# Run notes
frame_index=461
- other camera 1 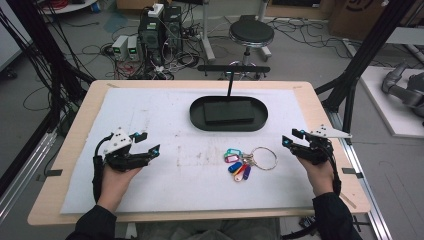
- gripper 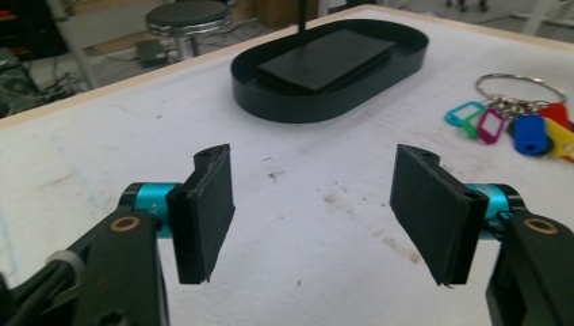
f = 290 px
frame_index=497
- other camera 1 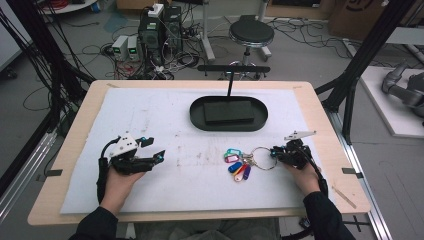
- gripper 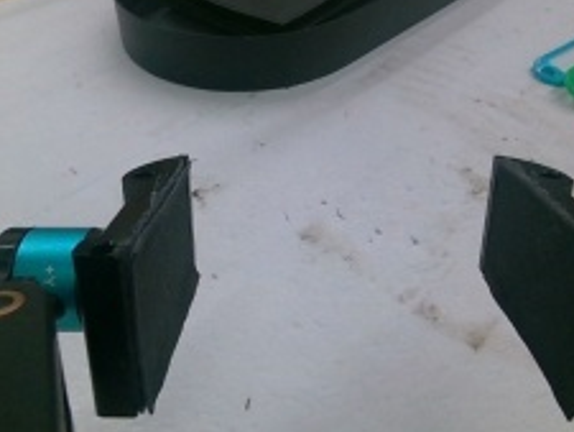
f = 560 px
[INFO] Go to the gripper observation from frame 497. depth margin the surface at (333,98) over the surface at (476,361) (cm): 10
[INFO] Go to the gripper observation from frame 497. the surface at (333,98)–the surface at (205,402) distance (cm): 17
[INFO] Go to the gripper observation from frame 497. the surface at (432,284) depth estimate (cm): 19
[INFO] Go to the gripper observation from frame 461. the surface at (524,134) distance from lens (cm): 26
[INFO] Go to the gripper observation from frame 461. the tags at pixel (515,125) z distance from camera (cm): 27
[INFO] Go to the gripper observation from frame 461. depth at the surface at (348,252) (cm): 19
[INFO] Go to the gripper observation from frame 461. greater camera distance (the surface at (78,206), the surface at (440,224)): surface at (78,206)
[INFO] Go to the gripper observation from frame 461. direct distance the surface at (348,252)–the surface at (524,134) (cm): 21
